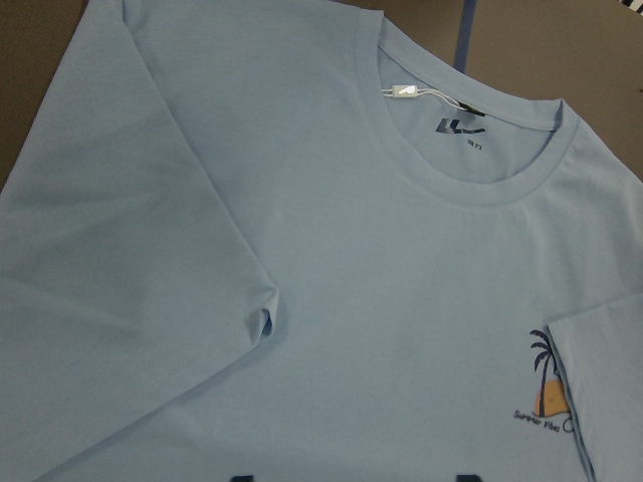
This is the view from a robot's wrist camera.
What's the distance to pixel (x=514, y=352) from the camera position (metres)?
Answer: 0.317
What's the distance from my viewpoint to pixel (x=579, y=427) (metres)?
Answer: 0.325
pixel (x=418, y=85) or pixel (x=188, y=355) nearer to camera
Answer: pixel (x=188, y=355)
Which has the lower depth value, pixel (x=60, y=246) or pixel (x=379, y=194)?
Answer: pixel (x=60, y=246)
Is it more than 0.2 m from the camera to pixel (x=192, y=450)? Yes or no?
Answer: Yes.
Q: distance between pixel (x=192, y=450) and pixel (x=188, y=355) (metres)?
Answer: 0.047
